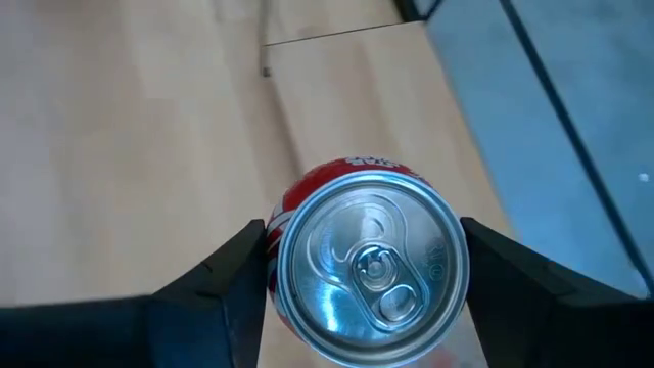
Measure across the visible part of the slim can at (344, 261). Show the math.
True size: about 5.4 cm
Opposite edges: (269, 261), (468, 261)
Size in pixels = 468 - 269 = 199 px
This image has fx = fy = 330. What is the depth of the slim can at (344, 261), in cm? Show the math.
Distance from the camera = focal length * true size / size in pixels = 330 * 5.4 / 199 = 9.0 cm
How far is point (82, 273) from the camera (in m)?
0.30
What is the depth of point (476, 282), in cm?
8.7
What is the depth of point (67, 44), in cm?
35.6
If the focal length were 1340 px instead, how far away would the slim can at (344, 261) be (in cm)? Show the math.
Distance from the camera = focal length * true size / size in pixels = 1340 * 5.4 / 199 = 36.4 cm
